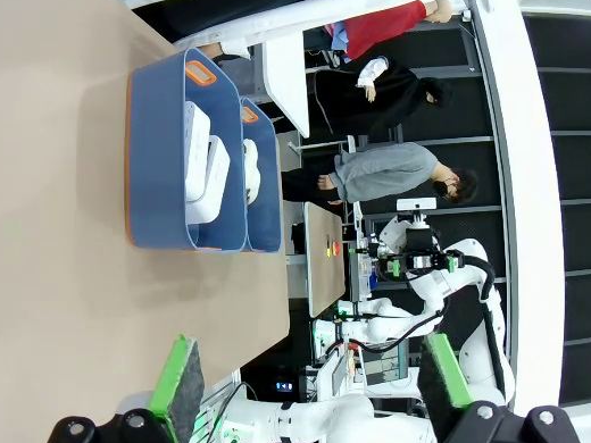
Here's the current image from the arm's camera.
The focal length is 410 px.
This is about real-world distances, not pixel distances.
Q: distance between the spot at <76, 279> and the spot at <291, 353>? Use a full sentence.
A string stretched from the spot at <76, 279> to the spot at <291, 353> would measure 177.1 cm.

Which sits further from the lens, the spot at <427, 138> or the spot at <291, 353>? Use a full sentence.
Of the spot at <291, 353> and the spot at <427, 138>, the one with the larger depth is the spot at <427, 138>.

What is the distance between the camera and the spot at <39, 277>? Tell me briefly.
The spot at <39, 277> is at a depth of 34.9 cm.

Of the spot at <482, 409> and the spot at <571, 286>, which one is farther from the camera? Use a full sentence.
Between the spot at <571, 286> and the spot at <482, 409>, the more distant from the lens is the spot at <571, 286>.

